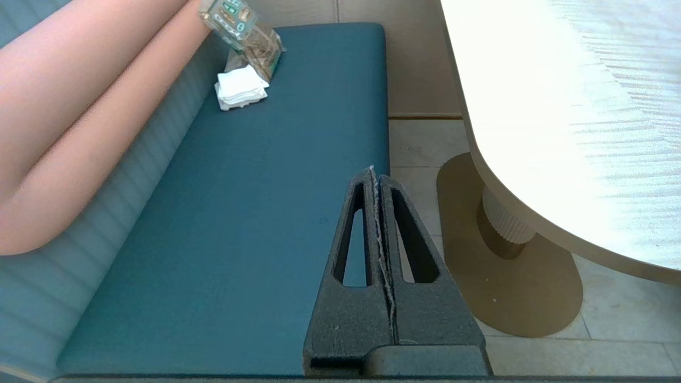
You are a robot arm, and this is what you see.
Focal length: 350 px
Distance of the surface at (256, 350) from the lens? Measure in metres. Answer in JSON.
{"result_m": 0.540}
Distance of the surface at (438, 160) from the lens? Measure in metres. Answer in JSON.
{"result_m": 1.490}
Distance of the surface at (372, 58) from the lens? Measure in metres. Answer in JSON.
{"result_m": 1.119}
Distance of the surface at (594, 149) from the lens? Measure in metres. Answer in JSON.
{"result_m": 0.345}
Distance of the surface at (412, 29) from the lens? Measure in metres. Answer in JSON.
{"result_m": 1.369}
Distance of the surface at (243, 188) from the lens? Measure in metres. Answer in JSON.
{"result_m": 0.771}
